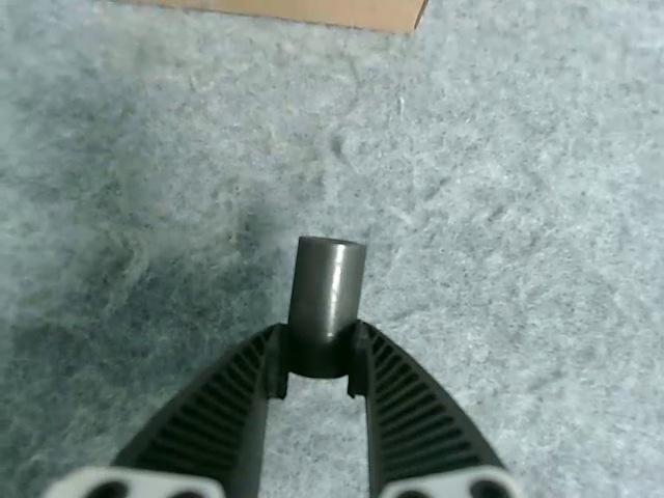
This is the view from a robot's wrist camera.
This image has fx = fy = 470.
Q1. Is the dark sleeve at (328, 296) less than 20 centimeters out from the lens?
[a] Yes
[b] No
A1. a

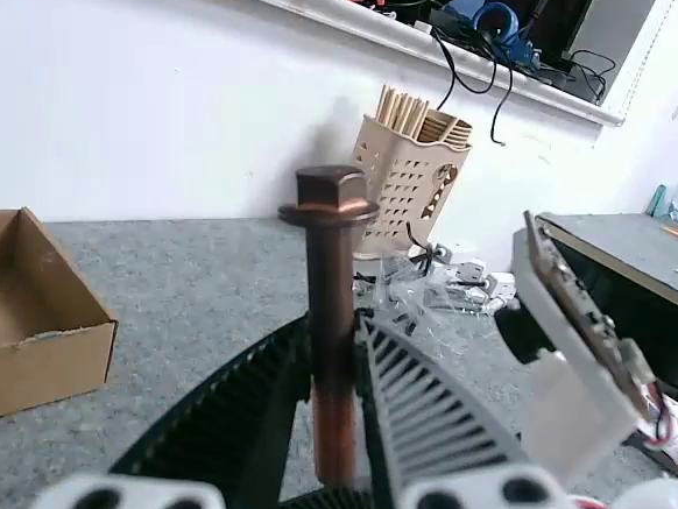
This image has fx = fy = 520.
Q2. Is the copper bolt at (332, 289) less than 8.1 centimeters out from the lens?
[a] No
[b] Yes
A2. a

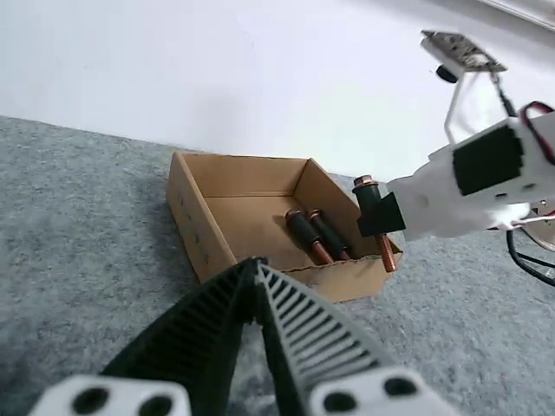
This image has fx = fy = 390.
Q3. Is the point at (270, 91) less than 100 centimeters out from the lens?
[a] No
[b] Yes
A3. b

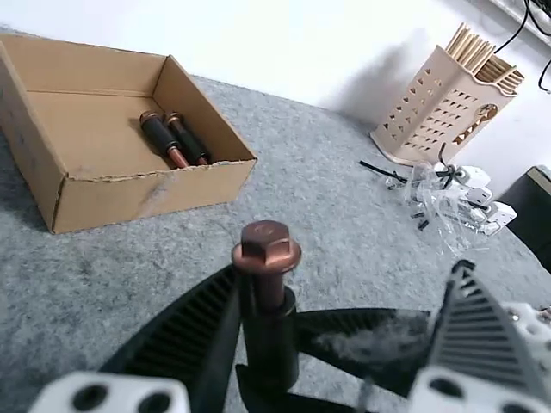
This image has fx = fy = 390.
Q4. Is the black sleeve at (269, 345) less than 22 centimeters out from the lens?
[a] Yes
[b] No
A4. a

